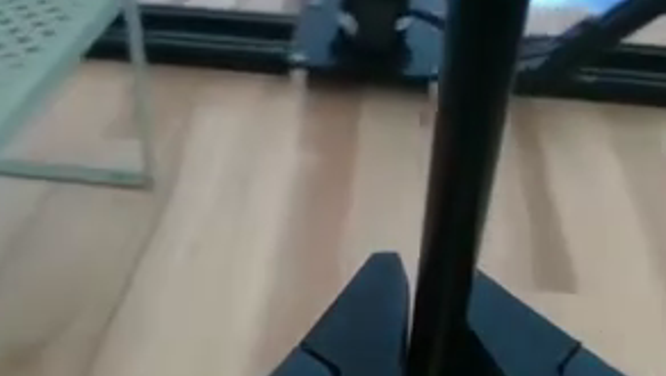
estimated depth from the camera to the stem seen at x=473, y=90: 6.3 cm
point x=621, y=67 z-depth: 62.0 cm
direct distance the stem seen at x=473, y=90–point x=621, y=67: 61.1 cm
